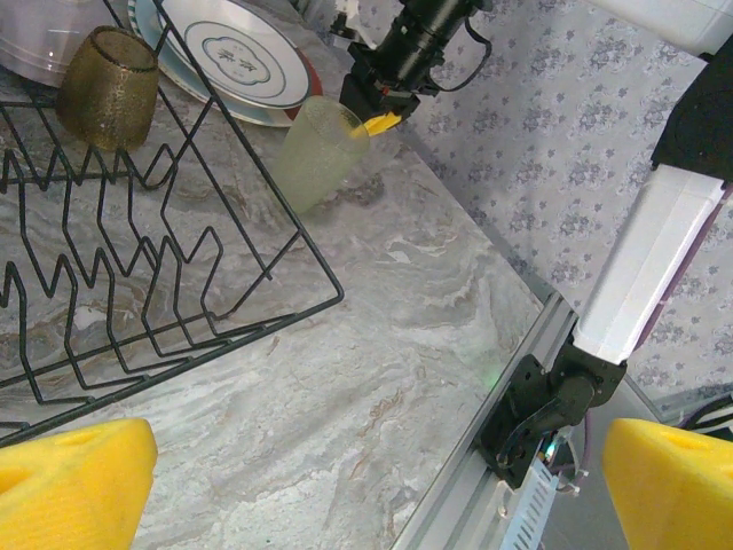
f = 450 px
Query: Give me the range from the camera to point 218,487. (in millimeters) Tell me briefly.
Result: The distance from the camera to point 218,487 is 323mm.
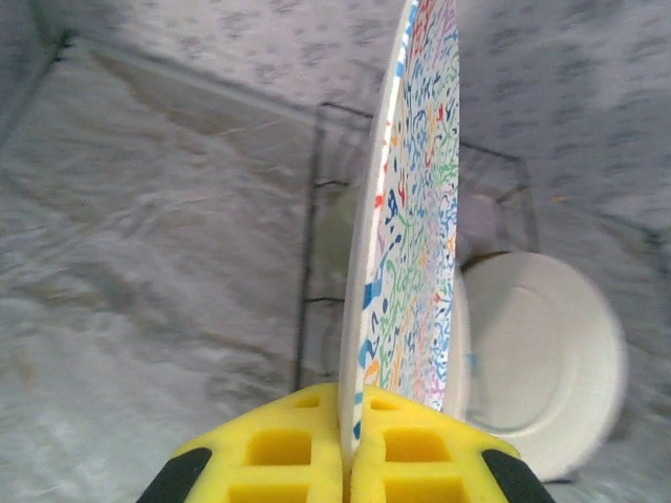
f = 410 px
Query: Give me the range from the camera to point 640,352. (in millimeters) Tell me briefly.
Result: The distance from the camera to point 640,352 is 730mm.
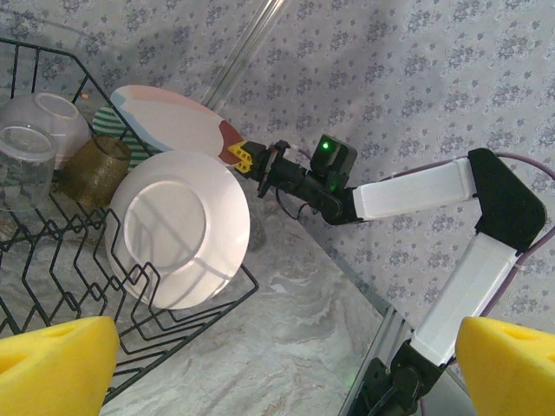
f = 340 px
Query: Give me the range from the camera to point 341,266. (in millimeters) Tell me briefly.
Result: The distance from the camera to point 341,266 is 882mm.
